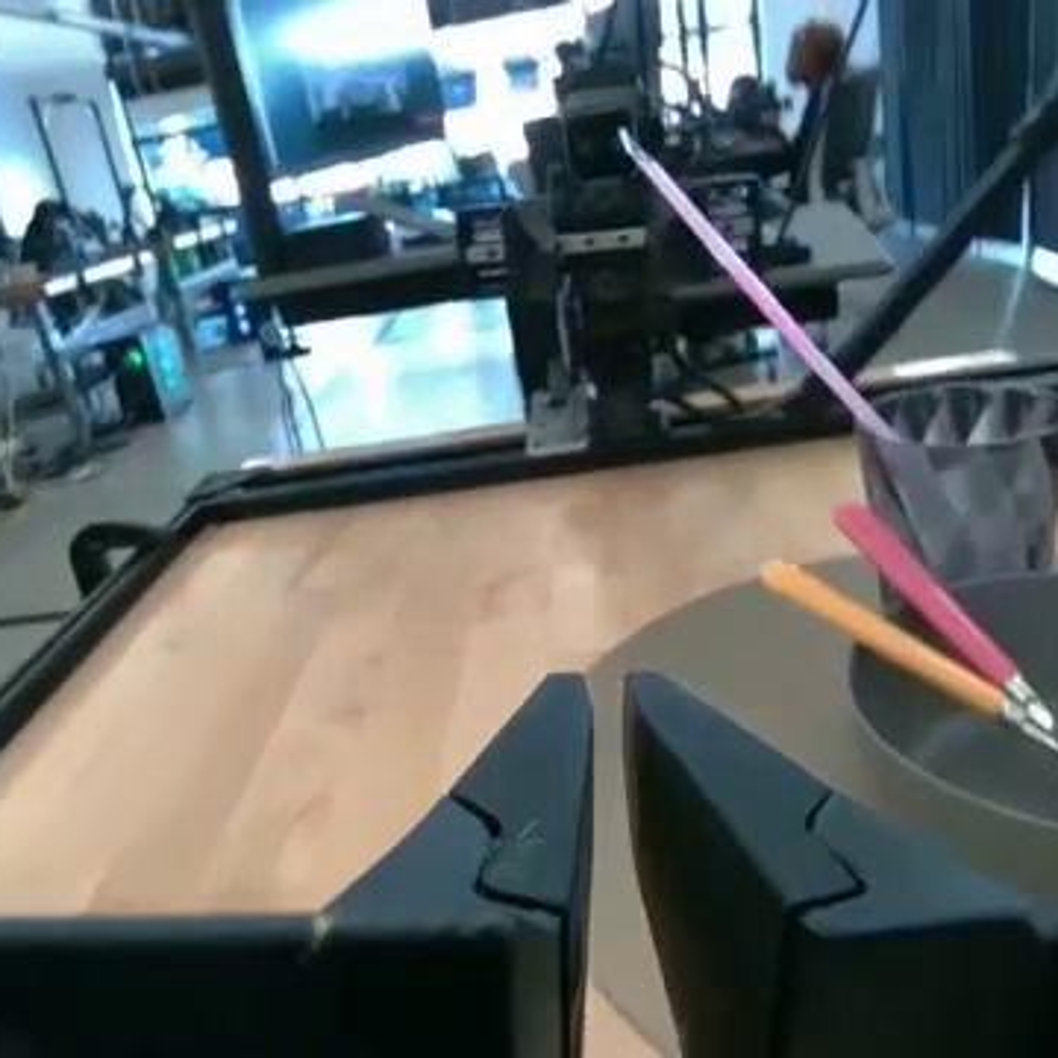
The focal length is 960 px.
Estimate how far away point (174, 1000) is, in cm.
3.6
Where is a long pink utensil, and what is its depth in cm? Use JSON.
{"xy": [900, 568], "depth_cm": 37.9}
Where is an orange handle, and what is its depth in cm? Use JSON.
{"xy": [789, 583], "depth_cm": 36.6}
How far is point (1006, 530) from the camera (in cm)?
39.3
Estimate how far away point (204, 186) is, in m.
5.065
